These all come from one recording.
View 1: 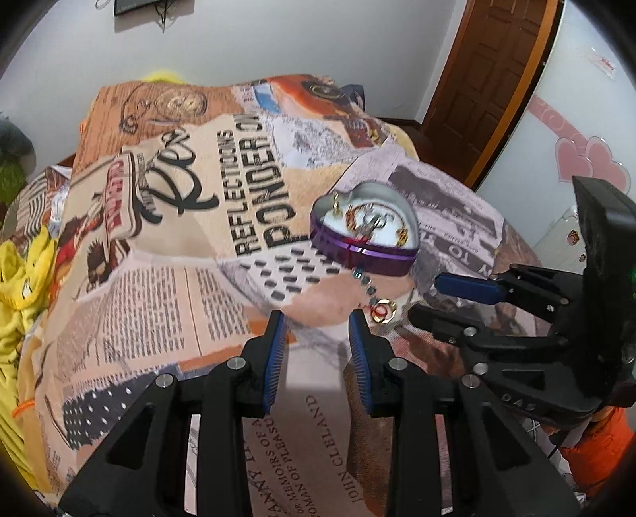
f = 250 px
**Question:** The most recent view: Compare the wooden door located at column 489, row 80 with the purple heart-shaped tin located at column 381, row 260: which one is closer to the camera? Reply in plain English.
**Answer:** The purple heart-shaped tin is the nearer one.

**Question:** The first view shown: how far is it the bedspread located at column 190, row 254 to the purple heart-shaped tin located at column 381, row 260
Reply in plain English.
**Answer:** Roughly 16.2 cm.

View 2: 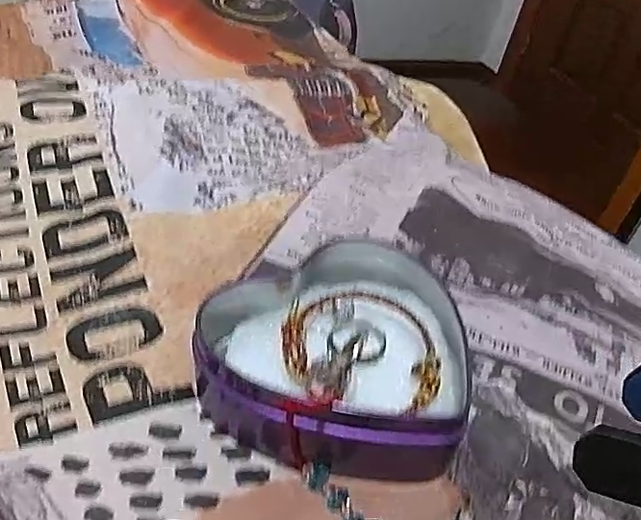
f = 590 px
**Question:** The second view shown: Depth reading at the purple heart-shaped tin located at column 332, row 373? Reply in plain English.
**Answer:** I'd estimate 20.5 cm.

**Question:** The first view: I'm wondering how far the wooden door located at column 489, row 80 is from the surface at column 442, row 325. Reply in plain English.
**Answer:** About 203.5 cm.

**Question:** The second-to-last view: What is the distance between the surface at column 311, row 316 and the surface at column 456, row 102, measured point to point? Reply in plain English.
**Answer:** Straight line: 214.8 cm.

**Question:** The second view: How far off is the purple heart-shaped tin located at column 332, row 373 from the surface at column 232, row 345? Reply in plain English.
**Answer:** They're about 3.7 cm apart.

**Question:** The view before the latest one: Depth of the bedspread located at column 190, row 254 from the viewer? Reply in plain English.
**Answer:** Approximately 18.9 cm.

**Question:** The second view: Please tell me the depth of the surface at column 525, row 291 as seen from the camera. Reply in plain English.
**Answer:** The depth is 29.4 cm.

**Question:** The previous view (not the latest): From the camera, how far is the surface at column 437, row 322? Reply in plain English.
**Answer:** Depth: 13.6 cm.

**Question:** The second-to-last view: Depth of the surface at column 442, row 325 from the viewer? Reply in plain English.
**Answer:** I'd estimate 13.3 cm.

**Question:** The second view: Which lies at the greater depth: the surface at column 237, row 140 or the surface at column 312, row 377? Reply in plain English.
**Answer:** The surface at column 237, row 140.

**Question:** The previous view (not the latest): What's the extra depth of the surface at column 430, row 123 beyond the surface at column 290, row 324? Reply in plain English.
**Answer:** 163.0 cm more distance.

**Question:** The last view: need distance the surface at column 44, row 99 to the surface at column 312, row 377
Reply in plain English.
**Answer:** Looks like 25.9 cm.

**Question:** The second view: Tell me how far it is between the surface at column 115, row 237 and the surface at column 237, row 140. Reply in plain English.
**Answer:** That's roughly 12.6 cm.

